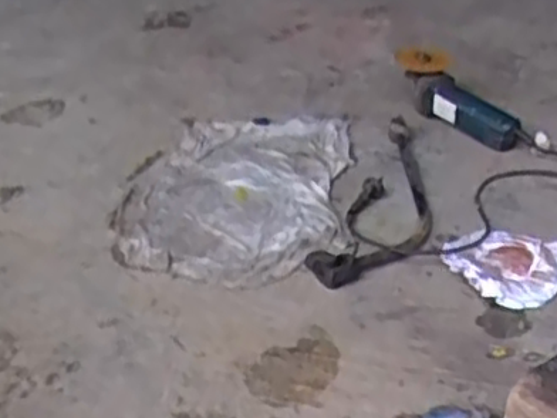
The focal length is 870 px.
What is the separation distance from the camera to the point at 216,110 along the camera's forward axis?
1721mm

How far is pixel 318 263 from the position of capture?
1.192 m

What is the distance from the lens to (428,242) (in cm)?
129.9

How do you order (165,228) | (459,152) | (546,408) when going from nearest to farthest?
(546,408) < (165,228) < (459,152)

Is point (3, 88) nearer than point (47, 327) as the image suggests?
No

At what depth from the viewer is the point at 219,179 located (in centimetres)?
147.9

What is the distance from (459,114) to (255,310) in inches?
23.76

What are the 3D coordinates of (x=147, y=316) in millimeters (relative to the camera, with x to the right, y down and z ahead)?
(-171, 141, 1164)

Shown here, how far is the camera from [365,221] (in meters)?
1.325

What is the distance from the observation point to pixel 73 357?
1.099 meters

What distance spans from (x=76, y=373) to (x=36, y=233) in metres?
0.365

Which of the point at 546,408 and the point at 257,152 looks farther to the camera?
the point at 257,152

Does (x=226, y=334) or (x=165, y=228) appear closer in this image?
(x=226, y=334)

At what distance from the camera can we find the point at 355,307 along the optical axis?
1142 mm

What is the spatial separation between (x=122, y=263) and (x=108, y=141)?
40.2cm

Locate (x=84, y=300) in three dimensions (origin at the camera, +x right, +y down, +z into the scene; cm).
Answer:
(-25.8, 12.4, 120.1)

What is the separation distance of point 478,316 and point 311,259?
0.815 ft

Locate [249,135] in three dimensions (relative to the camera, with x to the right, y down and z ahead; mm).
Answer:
(-51, -132, 1620)

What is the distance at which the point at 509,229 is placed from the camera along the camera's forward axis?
1.288m

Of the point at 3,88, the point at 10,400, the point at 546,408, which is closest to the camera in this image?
the point at 546,408

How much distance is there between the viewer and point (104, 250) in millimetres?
1317

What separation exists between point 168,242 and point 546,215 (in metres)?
0.582

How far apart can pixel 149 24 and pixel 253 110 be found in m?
0.642
